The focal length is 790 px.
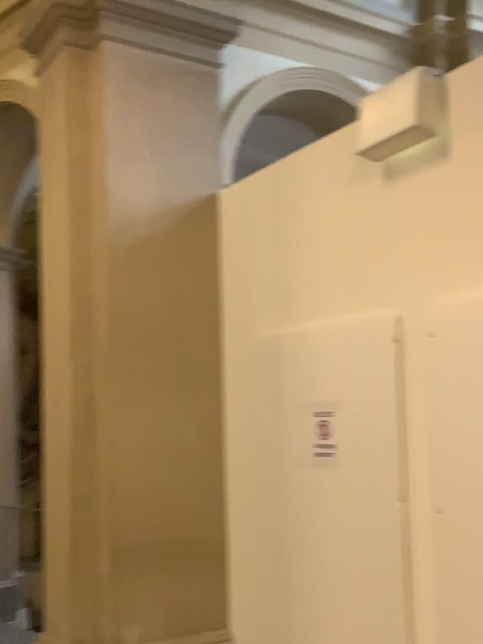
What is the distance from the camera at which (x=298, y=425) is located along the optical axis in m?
4.37

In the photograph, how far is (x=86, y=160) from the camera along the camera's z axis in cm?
501

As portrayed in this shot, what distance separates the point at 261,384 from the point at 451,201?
1.65m

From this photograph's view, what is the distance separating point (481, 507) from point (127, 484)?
7.32ft

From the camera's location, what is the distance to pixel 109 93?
504 cm

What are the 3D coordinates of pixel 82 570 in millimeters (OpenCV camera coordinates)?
(-949, 1484, 4652)

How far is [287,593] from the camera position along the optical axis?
439cm

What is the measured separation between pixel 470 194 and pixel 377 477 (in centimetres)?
138

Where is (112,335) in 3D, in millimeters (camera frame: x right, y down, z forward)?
(-774, 83, 4771)

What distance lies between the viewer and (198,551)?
4864mm

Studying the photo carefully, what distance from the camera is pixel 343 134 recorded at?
13.6ft

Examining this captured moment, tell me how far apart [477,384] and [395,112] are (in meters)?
1.30

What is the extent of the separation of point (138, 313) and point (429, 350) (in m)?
1.98

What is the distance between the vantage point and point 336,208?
4228mm

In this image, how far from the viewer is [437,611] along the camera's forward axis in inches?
135

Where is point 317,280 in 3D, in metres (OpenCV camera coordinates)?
(0.41, -0.23, 4.33)

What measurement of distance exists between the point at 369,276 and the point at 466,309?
2.22ft

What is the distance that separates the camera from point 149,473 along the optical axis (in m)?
4.79
